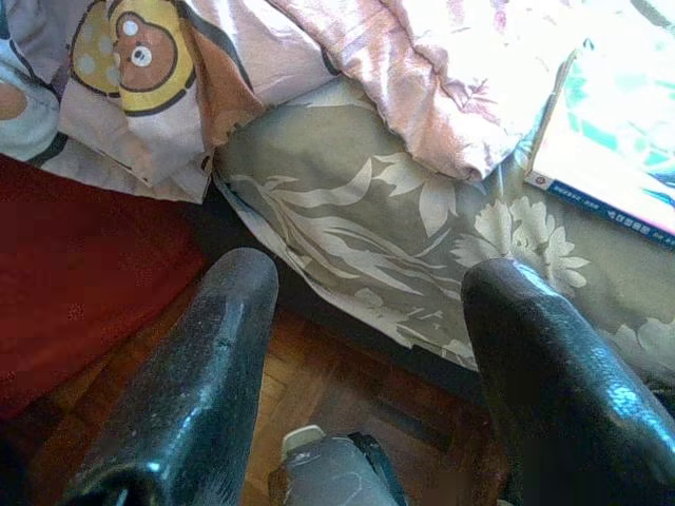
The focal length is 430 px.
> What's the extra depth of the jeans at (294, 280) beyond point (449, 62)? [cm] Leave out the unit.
no jeans in view
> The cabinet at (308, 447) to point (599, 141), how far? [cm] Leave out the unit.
not found
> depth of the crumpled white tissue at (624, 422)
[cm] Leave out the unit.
no crumpled white tissue in this image
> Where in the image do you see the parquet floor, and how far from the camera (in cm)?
(315, 390), 65.0cm
